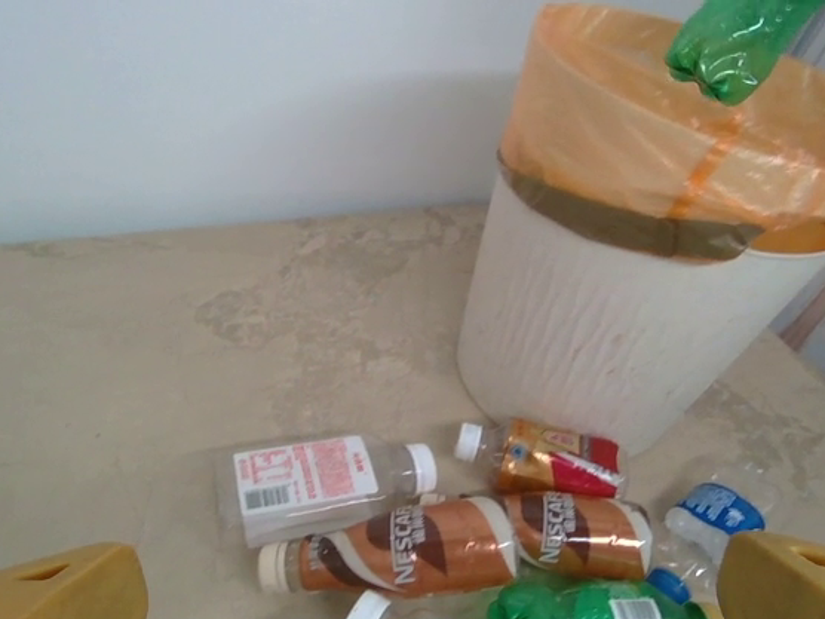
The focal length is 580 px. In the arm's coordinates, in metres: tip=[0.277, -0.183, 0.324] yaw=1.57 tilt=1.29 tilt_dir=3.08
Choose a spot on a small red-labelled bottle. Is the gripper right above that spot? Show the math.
Small red-labelled bottle: pixel (527, 456)
Going straight down, the gripper lands: below the picture
Error right in the picture: about 0.134 m
Error up in the picture: about 0.227 m
Picture right, in the arm's axes = (cos(yaw), sin(yaw)) = (cos(1.57), sin(1.57)) = (0.001, 1.000)
Picture up, in the arm's axes = (-sin(yaw), cos(yaw)) = (-1.000, 0.001)
Move = error right * picture right + error up * picture up = 0.134 * (0.001, 1.000) + 0.227 * (-1.000, 0.001) = (-0.227, 0.134) m
Goal = tip + move = (0.277, -0.183) + (-0.227, 0.134) = (0.050, -0.049) m
Distance to move = sqrt((-0.227)^2 + 0.134^2) = 0.264 m
Lined up (within 0.02 m)? 0.264 >= 0.02, so no
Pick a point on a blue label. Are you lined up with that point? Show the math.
Blue label: pixel (712, 503)
Going straight down, the gripper lands: below the picture
Error right in the picture: about 0.289 m
Error up in the picture: about 0.210 m
Picture right, in the arm's axes = (cos(yaw), sin(yaw)) = (cos(1.57), sin(1.57)) = (0.001, 1.000)
Picture up, in the arm's axes = (-sin(yaw), cos(yaw)) = (-1.000, 0.001)
Move = error right * picture right + error up * picture up = 0.289 * (0.001, 1.000) + 0.210 * (-1.000, 0.001) = (-0.210, 0.289) m
Goal = tip + move = (0.277, -0.183) + (-0.210, 0.289) = (0.067, 0.106) m
Distance to move = sqrt((-0.210)^2 + 0.289^2) = 0.357 m
Lined up (within 0.02 m)? 0.357 >= 0.02, so no
